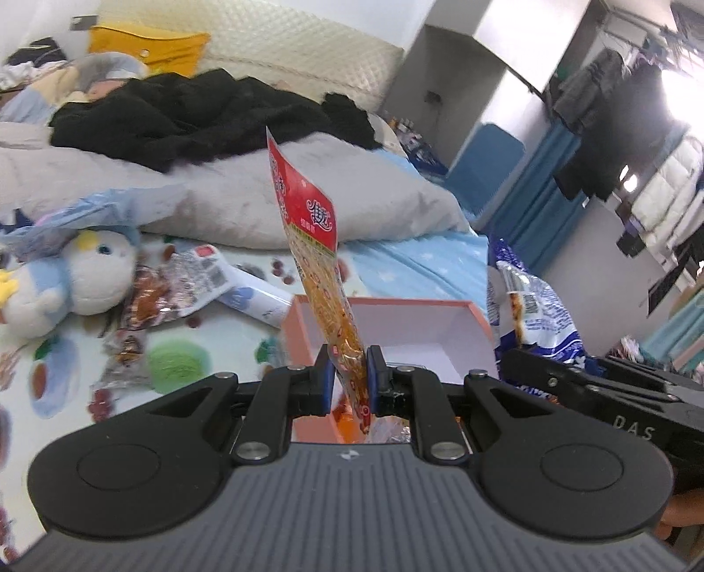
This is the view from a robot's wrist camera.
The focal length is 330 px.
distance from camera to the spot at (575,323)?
I'd say 2.03 m.
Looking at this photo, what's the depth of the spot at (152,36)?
I'd say 1.05 m.
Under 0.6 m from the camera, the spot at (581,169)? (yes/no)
no
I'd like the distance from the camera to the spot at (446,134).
I'd say 2.00 m.
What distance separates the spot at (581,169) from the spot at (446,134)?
They're about 1.00 m apart.
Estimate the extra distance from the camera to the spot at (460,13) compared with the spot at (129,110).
0.83 m.
